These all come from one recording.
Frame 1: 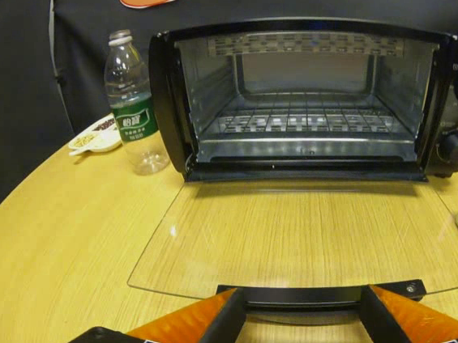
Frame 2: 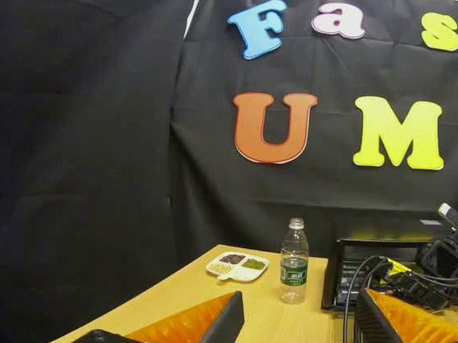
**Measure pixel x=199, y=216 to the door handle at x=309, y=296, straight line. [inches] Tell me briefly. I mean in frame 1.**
Around 6.0 in, point to point.

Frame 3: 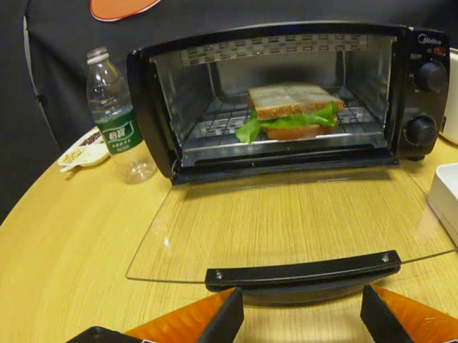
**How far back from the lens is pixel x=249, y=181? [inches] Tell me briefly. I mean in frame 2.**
36.8 in.

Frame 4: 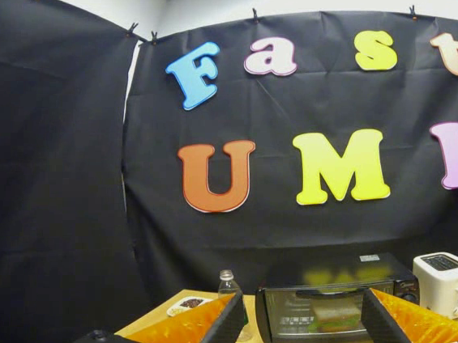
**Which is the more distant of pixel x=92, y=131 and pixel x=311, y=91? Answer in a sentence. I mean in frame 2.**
It's pixel x=311, y=91.

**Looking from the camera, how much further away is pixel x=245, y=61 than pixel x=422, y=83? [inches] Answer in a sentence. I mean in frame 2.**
That's about 9.4 in.

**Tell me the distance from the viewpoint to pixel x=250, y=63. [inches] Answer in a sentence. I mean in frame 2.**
It's 37.4 in away.

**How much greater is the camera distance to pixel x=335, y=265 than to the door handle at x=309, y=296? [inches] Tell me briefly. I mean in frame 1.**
1.6 in more distance.

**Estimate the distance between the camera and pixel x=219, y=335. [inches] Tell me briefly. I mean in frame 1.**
Estimated at 3.9 in.

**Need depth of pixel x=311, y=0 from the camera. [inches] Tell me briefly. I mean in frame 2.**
Approximately 34.1 in.

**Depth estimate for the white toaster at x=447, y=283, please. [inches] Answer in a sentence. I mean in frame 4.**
That's 13.6 in.

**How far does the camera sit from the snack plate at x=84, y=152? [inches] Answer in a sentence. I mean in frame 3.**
The depth is 18.6 in.

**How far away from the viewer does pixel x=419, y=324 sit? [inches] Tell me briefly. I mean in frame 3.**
Close to 2.8 in.

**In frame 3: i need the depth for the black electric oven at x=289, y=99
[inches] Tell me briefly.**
About 10.7 in.

